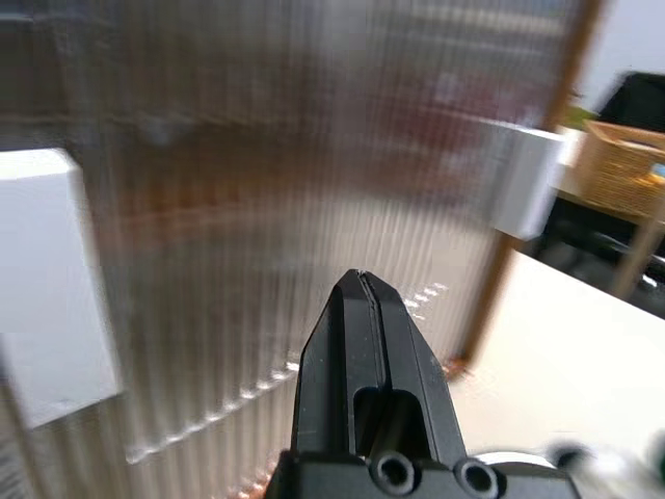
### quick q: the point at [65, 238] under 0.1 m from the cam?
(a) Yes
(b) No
(a)

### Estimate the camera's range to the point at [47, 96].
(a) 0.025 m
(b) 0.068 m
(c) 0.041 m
(b)

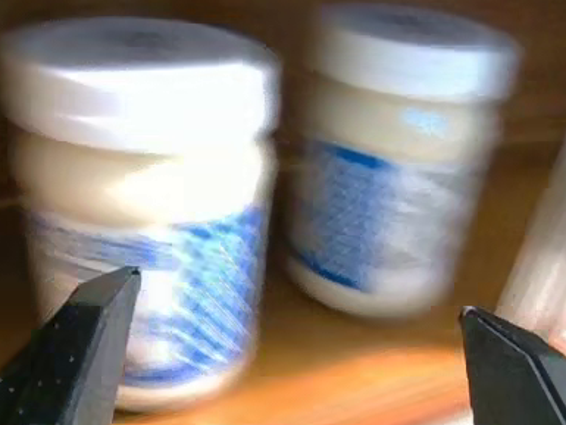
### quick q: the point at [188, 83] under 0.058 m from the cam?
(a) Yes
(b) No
(b)

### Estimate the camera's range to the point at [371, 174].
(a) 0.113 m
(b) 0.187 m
(b)

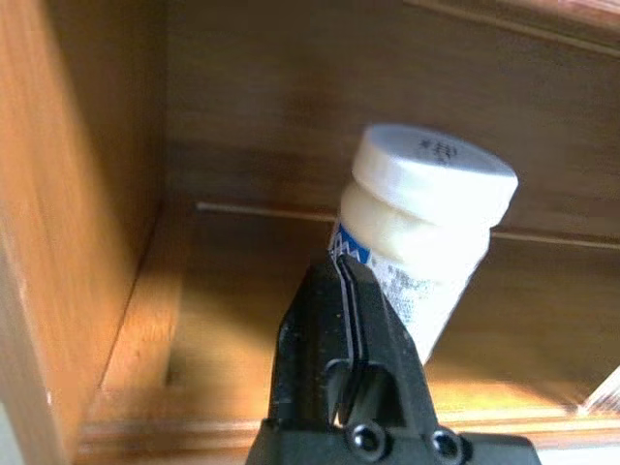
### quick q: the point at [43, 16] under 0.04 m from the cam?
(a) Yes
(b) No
(b)

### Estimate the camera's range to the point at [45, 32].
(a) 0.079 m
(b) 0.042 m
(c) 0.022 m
(a)

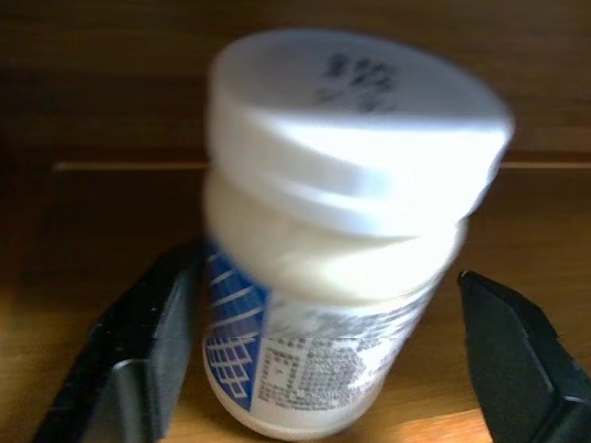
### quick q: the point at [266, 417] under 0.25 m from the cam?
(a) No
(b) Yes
(b)

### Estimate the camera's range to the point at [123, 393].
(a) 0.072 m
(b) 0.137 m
(a)

